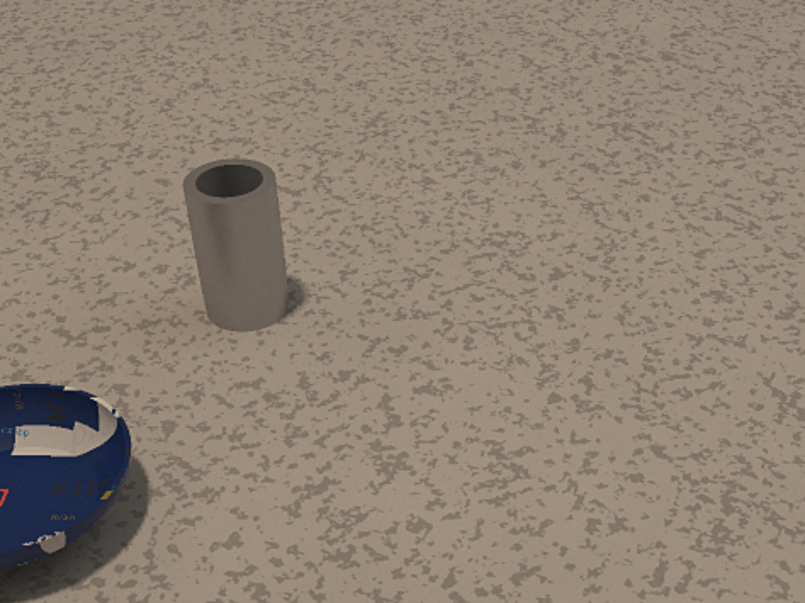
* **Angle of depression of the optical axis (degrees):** 34
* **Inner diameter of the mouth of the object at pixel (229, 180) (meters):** 0.025
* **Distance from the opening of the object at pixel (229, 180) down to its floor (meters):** 0.050
